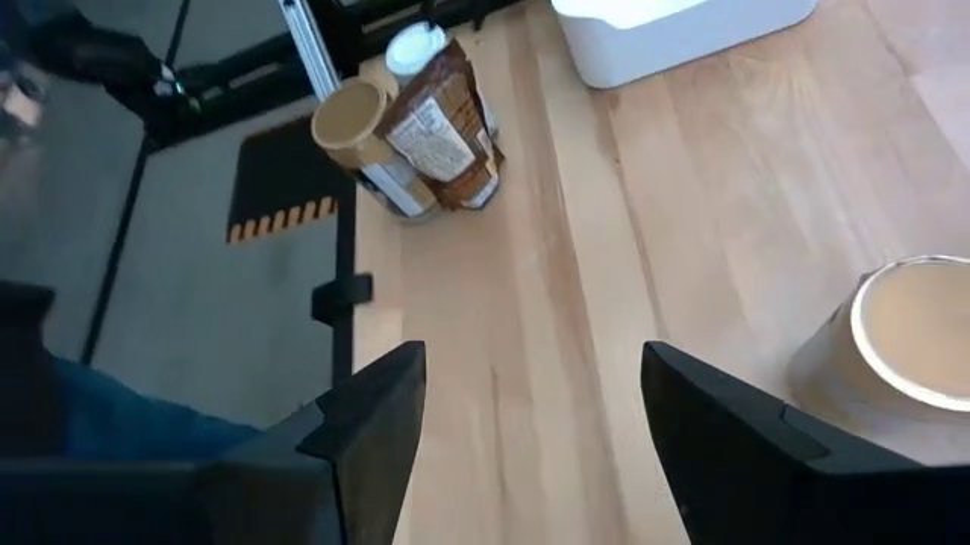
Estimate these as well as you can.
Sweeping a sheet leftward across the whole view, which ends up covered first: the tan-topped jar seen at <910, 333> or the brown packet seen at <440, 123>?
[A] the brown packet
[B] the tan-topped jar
B
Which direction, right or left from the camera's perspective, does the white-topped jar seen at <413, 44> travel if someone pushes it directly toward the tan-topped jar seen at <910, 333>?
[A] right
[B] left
A
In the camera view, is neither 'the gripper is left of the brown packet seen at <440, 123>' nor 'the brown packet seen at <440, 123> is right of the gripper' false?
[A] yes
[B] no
B
